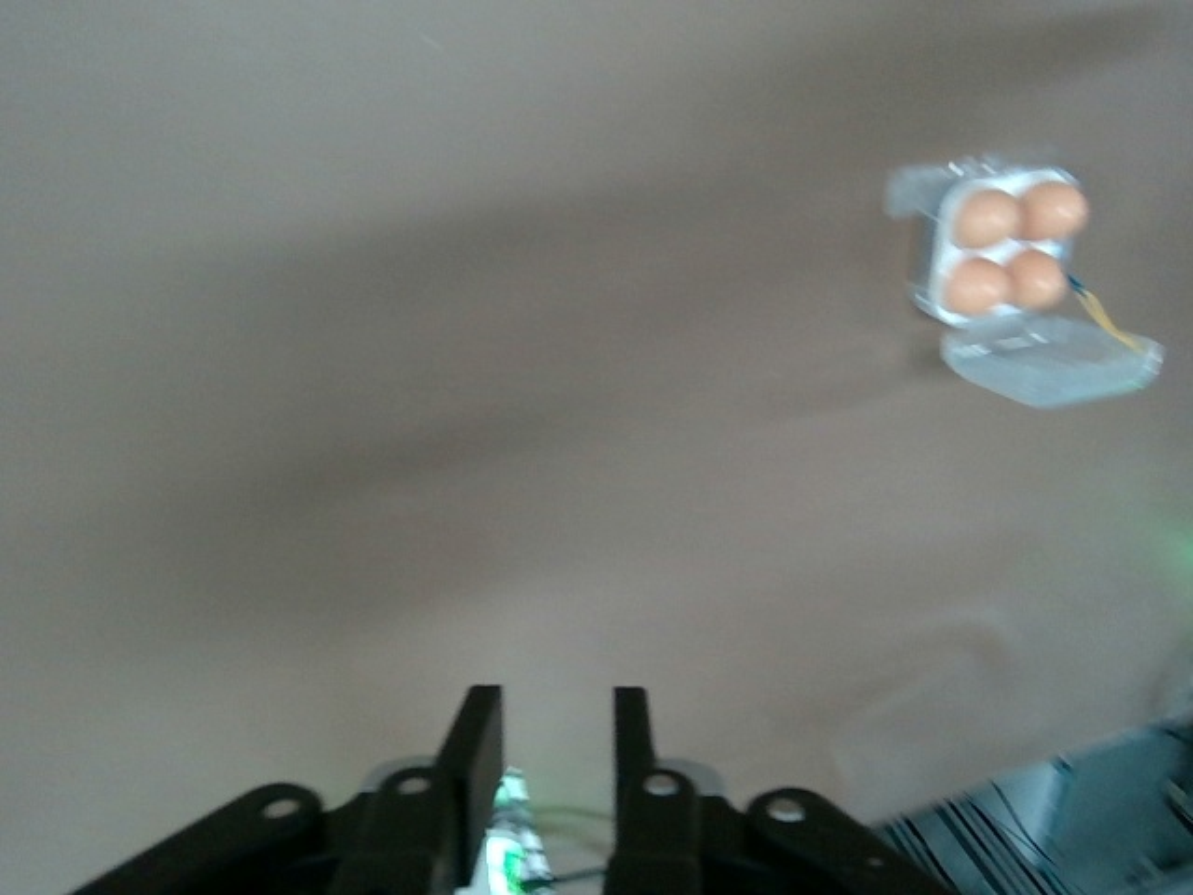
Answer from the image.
Can you tell whether the orange-brown egg near (983, 222) is broader than 10 cm?
A: No B: Yes
-> A
Guess how far the orange-brown egg near (983, 222) is from the lens.
A: 31.3 cm B: 48.7 cm
-> B
